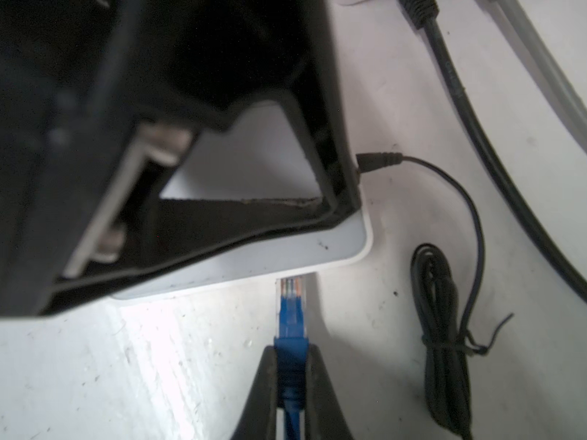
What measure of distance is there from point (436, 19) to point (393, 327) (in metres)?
0.164

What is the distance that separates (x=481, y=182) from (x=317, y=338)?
0.109 metres

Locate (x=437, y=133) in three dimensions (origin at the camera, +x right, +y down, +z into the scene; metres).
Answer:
(0.076, -0.043, 0.130)

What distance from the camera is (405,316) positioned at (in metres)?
0.112

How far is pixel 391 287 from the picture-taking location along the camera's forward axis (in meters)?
0.114

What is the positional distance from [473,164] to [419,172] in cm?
3.0

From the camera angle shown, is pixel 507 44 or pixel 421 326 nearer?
pixel 421 326

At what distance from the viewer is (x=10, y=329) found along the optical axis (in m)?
0.102

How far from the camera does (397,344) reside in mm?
109

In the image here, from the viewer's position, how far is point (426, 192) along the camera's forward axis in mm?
123

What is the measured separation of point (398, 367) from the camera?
10.7 cm

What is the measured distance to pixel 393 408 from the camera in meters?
0.104

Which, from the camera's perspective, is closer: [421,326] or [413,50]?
[421,326]

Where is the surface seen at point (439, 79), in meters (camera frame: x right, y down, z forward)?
(0.081, -0.073, 0.137)

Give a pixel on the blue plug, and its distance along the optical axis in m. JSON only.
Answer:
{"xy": [291, 304], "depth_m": 0.096}

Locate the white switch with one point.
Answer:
(344, 244)

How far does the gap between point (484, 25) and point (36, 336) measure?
27.2 centimetres

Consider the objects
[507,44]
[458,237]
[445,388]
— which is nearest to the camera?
[445,388]

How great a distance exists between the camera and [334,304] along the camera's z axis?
111mm
